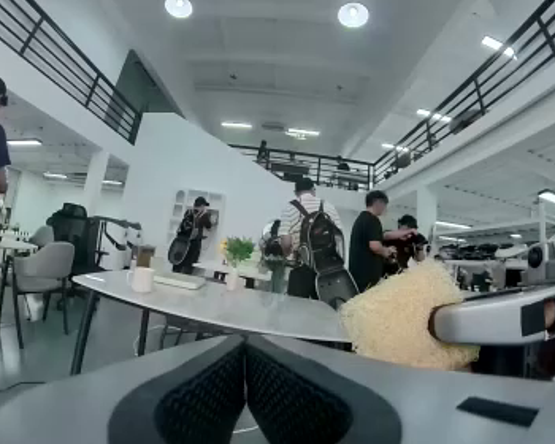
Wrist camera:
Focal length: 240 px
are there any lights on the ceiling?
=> yes, several
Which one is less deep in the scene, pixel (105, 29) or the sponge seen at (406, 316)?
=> the sponge seen at (406, 316)
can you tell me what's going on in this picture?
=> a gripper's view of a big indoor space with a table, a few people standing around and a rough pale yellow block held up on the right.
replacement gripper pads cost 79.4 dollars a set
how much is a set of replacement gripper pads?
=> 79.4 dollars
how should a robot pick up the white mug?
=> grip it gently around the sides or by the handle and keep it upright in case there's something in it.
